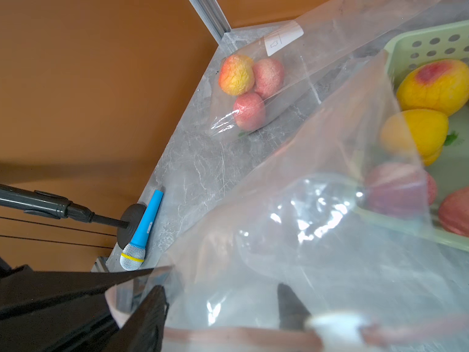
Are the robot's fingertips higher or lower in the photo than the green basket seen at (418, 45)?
Lower
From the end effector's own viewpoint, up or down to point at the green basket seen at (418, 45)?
Up
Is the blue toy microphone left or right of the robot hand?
Left
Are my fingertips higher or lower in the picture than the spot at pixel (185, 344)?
Higher
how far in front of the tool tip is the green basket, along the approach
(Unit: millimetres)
223 mm
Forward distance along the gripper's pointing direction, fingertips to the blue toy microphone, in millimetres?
276 mm
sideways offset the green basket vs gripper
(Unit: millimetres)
Right by 231 mm
